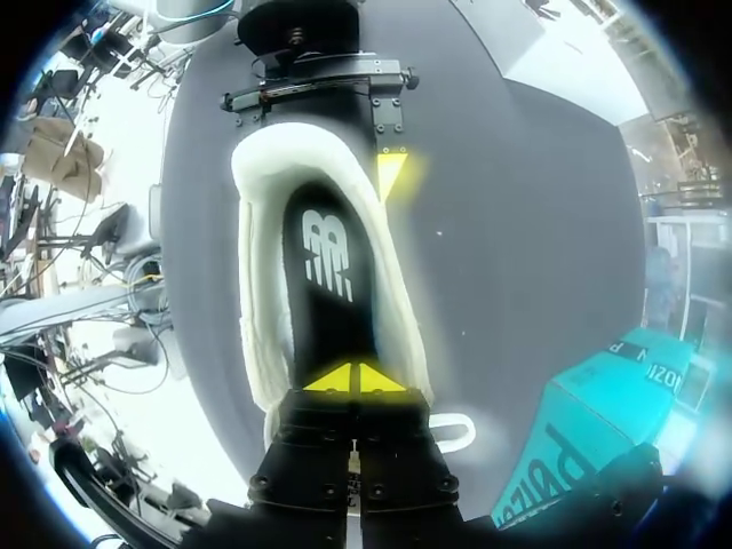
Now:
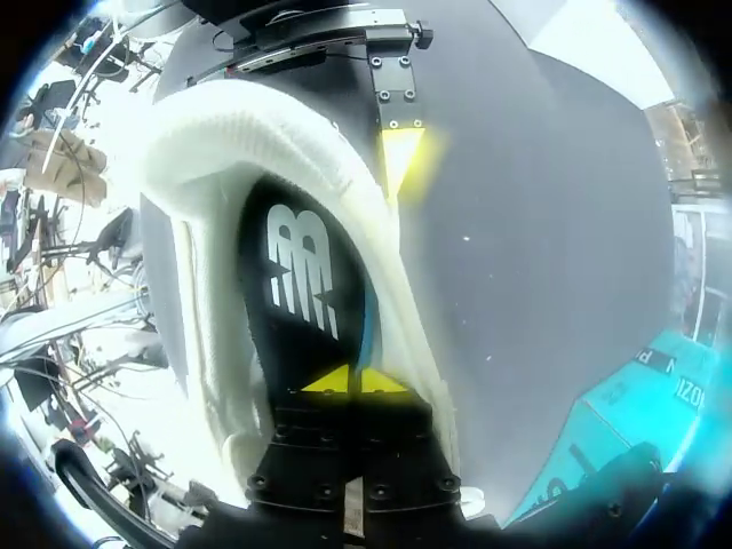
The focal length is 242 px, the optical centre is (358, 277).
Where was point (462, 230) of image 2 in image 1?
[436, 230]
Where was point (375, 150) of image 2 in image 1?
[373, 169]
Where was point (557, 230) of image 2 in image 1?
[517, 232]
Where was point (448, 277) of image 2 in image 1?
[425, 266]
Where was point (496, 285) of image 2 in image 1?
[464, 274]
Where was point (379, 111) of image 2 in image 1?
[376, 140]
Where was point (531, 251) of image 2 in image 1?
[493, 248]
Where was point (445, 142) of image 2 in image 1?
[425, 163]
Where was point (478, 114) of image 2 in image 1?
[453, 141]
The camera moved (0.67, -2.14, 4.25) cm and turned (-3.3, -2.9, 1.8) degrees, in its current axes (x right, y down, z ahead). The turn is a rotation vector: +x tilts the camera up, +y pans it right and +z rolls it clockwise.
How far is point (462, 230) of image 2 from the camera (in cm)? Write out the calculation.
Same point in image 1: (436, 230)
Lens distortion: too large to triangulate
Estimated depth ≈ 13.5 cm
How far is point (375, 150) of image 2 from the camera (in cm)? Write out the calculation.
Same point in image 1: (373, 169)
Lens distortion: too large to triangulate
Estimated depth ≈ 13.1 cm
